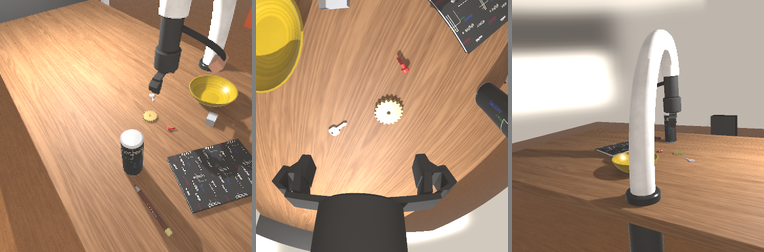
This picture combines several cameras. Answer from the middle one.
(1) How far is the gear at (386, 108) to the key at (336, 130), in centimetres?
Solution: 10.2 cm
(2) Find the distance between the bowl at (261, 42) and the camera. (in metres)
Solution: 0.151 m
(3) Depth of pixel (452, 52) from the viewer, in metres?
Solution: 0.195 m
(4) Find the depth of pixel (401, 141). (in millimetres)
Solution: 302 mm
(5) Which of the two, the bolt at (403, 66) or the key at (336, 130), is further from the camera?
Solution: The key
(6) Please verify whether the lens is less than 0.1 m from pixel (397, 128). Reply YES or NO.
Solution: NO
